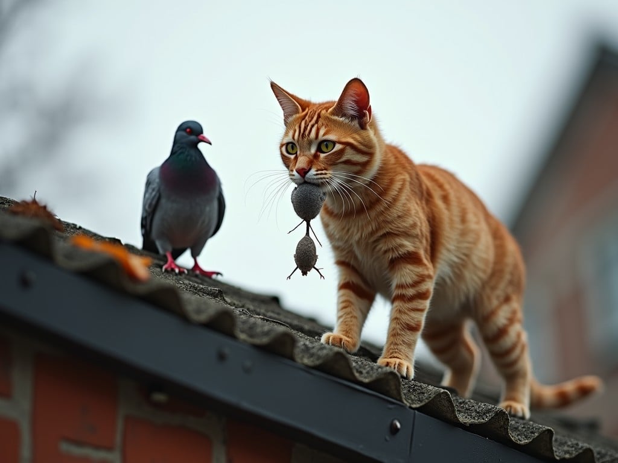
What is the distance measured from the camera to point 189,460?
6.32ft

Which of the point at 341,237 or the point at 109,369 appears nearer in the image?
the point at 109,369

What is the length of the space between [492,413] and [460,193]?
1645 mm

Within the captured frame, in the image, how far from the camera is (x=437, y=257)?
334 cm

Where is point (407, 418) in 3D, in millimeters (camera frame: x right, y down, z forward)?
(290, 549, 2154)

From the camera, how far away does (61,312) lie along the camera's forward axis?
5.29ft

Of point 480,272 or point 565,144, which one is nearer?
point 480,272

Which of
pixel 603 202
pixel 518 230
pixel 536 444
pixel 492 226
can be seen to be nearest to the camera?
pixel 536 444

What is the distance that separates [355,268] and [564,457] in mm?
1202

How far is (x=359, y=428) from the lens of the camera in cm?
205

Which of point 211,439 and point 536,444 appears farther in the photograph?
point 536,444

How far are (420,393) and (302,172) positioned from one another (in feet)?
3.39

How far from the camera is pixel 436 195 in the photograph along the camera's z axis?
3535mm

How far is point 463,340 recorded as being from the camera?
3.93m

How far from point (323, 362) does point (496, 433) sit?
2.37ft

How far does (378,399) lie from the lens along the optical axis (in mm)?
2105

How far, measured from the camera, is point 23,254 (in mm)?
1590

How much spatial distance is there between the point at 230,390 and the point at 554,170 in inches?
580

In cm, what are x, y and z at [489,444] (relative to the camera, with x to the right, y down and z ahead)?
(58, 68, 234)

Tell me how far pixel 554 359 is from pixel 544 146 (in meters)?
4.51

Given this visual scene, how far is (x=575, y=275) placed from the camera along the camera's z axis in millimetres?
14195

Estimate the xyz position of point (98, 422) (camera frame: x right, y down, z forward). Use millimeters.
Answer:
(-513, 466, 1783)

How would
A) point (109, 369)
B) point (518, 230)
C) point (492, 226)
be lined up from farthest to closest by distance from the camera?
point (518, 230), point (492, 226), point (109, 369)
